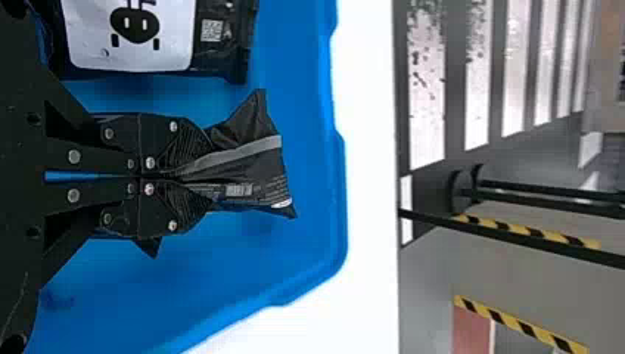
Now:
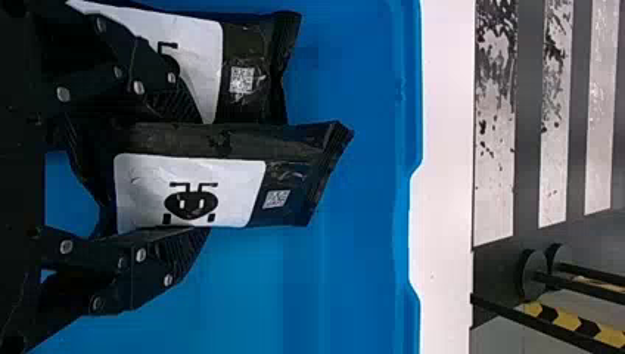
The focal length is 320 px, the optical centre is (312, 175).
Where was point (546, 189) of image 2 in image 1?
[471, 115]
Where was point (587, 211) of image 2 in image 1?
[505, 133]
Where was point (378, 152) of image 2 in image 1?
[302, 20]
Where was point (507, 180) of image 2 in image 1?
[438, 109]
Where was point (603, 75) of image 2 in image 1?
[519, 7]
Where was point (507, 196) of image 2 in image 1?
[438, 124]
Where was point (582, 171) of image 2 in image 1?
[501, 98]
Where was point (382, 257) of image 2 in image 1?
[312, 110]
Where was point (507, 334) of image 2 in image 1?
[441, 243]
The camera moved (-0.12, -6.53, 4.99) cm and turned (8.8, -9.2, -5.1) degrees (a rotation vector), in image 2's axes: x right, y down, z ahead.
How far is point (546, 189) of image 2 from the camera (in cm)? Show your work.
Same point in image 1: (471, 115)
Lens distortion: small
Without the rotation = (471, 115) rotated by (-8.8, 9.2, 5.1) degrees = (541, 179)
Shift in y = 179 - 189 = -10 px
Pixels from centre = 179 - 175 = 4 px
Depth = (focal length × move down - pixels from centre × move ahead) / shift = (320 × (-6.53) - 4 × 4.99) / (-10) = (-2089.6 - 19.96) / (-10) = -2109.56 / (-10) = 211.0 cm
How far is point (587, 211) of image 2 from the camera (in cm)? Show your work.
Same point in image 1: (505, 133)
Lens distortion: small
Without the rotation = (505, 133) rotated by (-8.8, 9.2, 5.1) degrees = (583, 202)
Shift in y = 202 - 211 = -9 px, too small to triangulate
Estimated depth ≈ 246.5 cm
